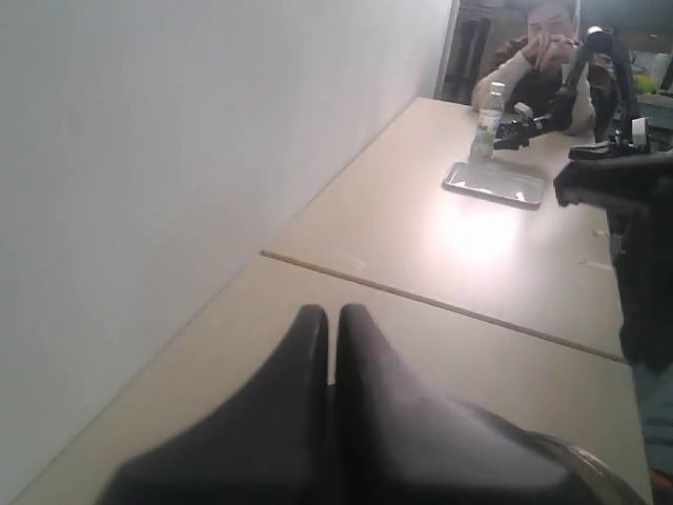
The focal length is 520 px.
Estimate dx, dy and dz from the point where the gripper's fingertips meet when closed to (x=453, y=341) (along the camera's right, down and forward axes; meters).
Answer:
(0.174, 0.130, 0.631)

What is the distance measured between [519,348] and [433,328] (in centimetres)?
12.3

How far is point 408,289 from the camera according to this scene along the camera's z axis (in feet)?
2.74

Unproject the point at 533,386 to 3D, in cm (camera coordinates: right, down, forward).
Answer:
(26.6, 20.7, 68.9)

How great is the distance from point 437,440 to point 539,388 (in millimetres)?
699

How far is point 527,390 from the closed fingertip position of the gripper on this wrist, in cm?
64.1

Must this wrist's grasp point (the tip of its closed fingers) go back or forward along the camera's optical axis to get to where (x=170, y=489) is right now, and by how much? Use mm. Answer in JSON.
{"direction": "back", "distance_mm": 70}

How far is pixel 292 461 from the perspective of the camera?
5.6cm

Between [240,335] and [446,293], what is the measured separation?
1.086 ft

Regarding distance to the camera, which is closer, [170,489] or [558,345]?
[170,489]

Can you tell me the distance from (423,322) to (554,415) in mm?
210

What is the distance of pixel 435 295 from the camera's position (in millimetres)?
825

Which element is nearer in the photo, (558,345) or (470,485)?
(470,485)

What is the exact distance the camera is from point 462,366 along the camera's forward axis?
0.71 metres

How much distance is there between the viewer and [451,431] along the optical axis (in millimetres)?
66

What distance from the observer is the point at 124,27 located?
1.525ft

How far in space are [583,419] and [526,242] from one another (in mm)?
407

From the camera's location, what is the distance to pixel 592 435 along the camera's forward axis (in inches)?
24.71

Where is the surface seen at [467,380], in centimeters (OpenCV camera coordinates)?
(17.9, 20.0, 69.0)

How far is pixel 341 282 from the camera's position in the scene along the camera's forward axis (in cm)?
86.0

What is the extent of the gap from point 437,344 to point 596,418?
0.21m

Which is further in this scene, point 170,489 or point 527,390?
point 527,390

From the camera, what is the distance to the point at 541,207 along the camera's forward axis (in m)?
1.12

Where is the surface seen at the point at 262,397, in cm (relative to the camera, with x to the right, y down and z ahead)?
(-1.0, 2.5, 7.7)
